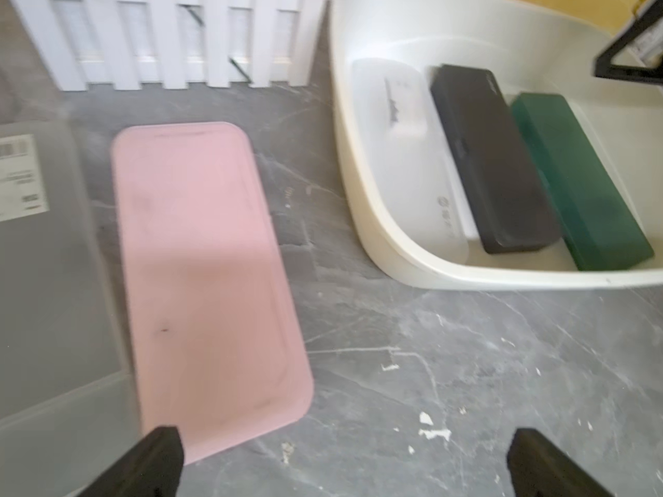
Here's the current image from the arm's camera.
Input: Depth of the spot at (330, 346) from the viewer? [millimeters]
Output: 243 mm
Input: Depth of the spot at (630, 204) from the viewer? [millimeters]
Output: 375 mm
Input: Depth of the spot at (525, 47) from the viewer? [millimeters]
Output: 388 mm
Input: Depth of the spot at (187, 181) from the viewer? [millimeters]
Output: 235 mm
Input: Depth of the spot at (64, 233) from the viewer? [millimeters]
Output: 209 mm
